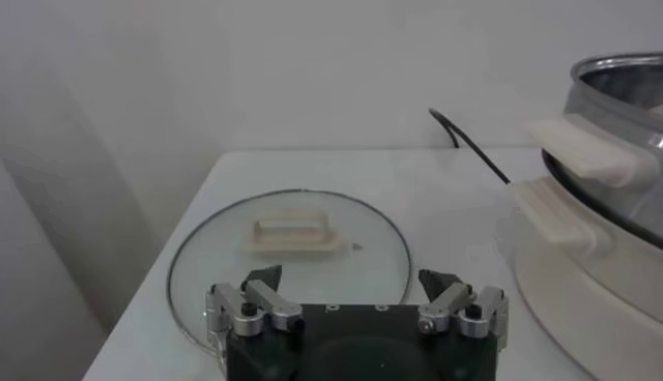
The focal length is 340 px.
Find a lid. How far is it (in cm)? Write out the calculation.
Position in the image: (316, 232)
Endpoints: (168, 288), (398, 232)
Apparent span = sqrt((398 - 168)^2 + (288 - 232)^2) = 237 px
Actual span: about 27.8 cm
Depth = focal length * actual span / apparent span = 340 * 27.8 / 237 = 39.9 cm
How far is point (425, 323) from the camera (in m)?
0.145
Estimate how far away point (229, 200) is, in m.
0.504
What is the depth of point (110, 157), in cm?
63.8
